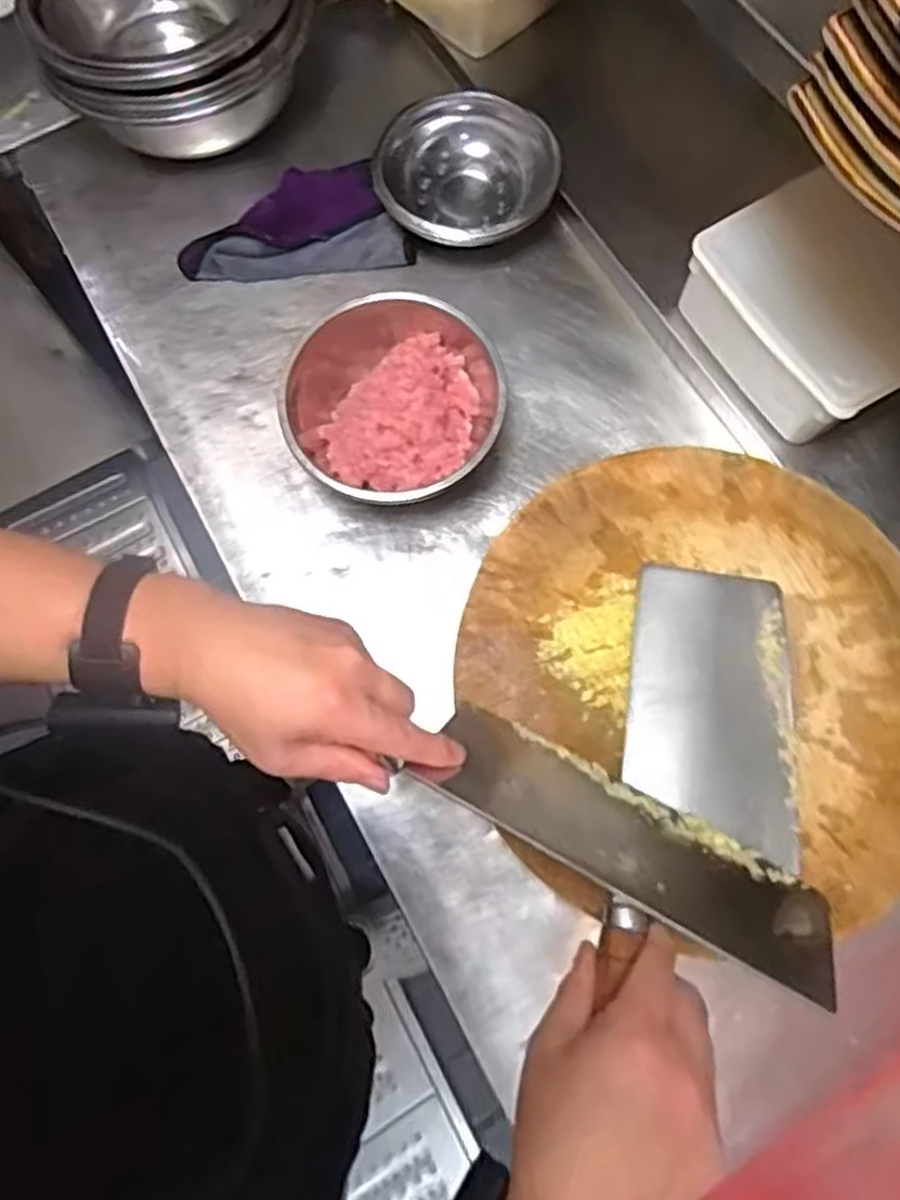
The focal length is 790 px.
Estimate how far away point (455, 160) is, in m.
0.74
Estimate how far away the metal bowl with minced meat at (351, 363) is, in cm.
70.3
